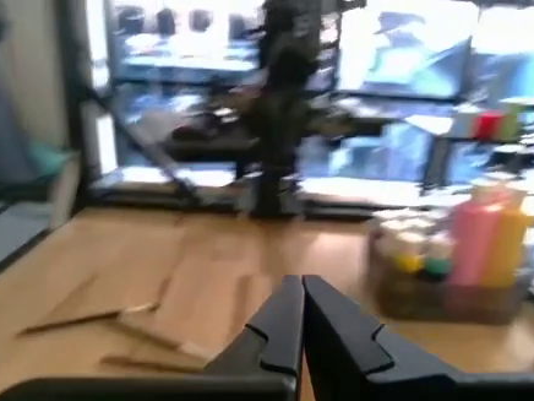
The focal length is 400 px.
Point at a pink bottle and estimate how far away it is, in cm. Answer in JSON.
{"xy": [475, 215], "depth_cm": 46.1}
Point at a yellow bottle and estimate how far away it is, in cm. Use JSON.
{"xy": [505, 255], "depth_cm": 47.6}
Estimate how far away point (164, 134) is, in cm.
108.1
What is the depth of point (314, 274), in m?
0.586
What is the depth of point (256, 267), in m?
0.590
